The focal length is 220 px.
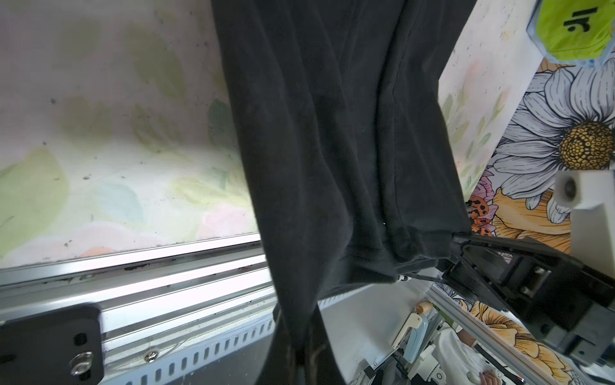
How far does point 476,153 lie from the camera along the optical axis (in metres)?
0.47

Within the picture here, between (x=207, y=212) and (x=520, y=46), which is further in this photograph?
(x=520, y=46)

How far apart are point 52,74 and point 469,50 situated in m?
0.41

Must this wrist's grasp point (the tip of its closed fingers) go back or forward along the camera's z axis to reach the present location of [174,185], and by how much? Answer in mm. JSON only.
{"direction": "forward", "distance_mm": 53}

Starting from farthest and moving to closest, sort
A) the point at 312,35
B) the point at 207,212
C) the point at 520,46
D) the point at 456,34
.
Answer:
the point at 520,46
the point at 456,34
the point at 207,212
the point at 312,35

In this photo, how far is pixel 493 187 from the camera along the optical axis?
61.4 cm

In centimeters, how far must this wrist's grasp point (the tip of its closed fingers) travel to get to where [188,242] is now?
11.6

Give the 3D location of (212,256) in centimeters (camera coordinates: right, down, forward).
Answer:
(-7.7, 5.8, 19.1)

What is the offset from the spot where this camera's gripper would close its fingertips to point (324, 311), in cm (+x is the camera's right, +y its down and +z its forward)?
(4.0, 13.7, 25.1)

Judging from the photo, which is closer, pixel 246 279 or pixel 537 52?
pixel 246 279

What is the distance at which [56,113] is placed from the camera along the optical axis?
0.342ft

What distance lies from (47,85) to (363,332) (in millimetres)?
610

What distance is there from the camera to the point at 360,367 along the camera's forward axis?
616 millimetres

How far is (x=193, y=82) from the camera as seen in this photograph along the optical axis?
0.429 ft

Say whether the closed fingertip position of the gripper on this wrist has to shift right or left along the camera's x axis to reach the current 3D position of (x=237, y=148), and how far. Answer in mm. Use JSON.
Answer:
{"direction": "left", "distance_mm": 46}

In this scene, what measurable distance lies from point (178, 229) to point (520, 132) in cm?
80.4

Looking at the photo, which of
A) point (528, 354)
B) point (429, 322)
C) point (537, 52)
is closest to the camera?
point (537, 52)

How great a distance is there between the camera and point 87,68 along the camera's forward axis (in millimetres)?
104

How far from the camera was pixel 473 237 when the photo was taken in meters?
0.22

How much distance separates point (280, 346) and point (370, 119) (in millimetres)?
195

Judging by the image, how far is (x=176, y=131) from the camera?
136mm

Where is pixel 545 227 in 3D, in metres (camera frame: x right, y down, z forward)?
(0.614, 0.099, 0.539)

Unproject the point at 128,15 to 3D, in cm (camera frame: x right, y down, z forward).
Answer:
(-8.4, -7.8, 10.5)

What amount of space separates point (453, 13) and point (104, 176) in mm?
333

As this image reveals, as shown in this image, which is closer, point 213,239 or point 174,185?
point 174,185

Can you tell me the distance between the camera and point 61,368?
5.67 inches

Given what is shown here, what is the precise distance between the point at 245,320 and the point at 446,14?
37.0cm
